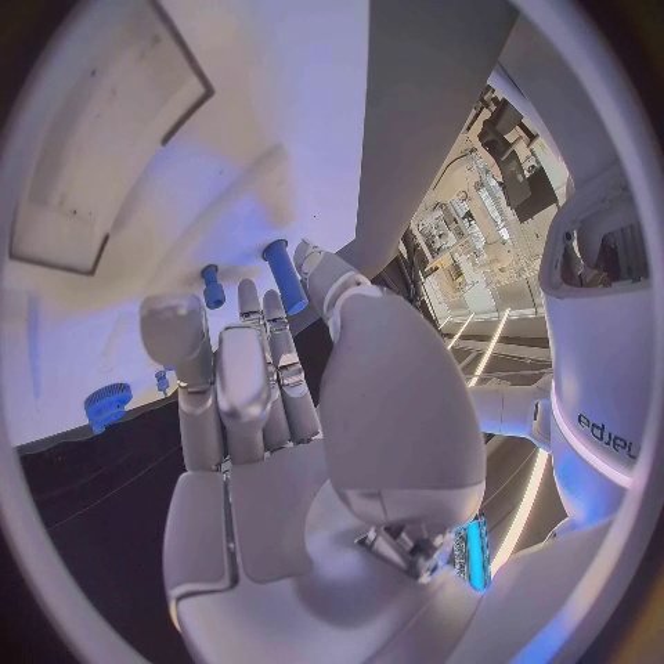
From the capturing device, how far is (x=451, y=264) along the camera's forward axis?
2.58 metres

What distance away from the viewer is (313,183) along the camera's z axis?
0.11 meters

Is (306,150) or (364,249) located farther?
(364,249)

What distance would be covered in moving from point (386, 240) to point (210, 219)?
1.090ft

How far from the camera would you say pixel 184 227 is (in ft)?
0.23

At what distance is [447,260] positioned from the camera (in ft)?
8.36

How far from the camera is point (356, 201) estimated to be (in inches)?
6.31

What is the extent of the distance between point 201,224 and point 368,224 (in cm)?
20.5

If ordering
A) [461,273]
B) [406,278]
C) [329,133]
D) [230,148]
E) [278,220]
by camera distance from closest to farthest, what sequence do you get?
[230,148] → [329,133] → [278,220] → [406,278] → [461,273]

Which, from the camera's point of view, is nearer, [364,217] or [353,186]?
[353,186]

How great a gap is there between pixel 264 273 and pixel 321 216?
6.4 centimetres

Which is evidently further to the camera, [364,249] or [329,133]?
[364,249]

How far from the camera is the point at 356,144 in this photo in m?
0.10

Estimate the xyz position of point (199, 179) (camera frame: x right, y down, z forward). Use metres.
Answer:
(-0.052, -0.051, 0.057)

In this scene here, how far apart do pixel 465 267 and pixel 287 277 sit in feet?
11.89

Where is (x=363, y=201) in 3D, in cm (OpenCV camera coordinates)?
(3.7, -10.4, 16.7)

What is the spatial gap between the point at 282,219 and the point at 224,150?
66mm

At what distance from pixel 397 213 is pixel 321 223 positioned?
0.16 m

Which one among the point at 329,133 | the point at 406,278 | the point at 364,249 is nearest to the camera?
the point at 329,133

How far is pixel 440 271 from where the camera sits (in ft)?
8.88

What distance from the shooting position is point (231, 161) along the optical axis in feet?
0.20

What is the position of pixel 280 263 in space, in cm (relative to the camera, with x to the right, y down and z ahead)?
(-3.3, -3.9, 12.8)

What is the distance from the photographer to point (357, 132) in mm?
88
